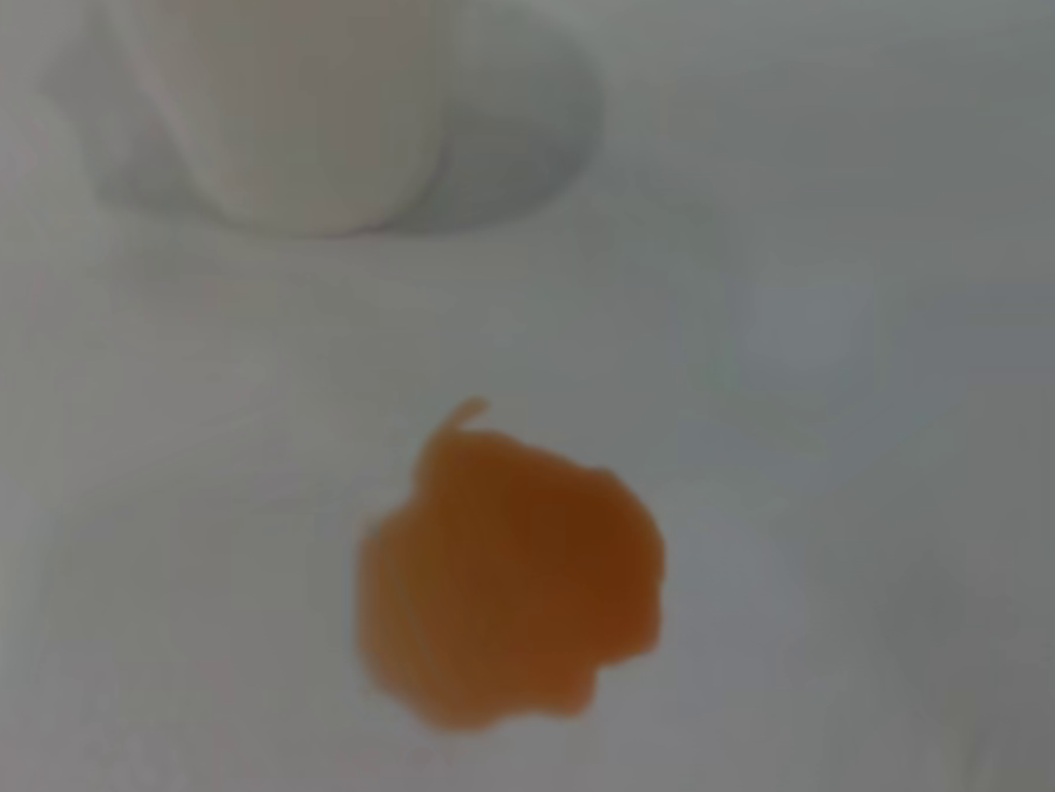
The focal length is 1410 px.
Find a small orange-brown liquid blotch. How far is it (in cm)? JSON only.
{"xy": [511, 583], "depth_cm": 24.9}
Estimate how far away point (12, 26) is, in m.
0.318
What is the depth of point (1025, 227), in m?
0.307
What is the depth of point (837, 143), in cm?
31.7
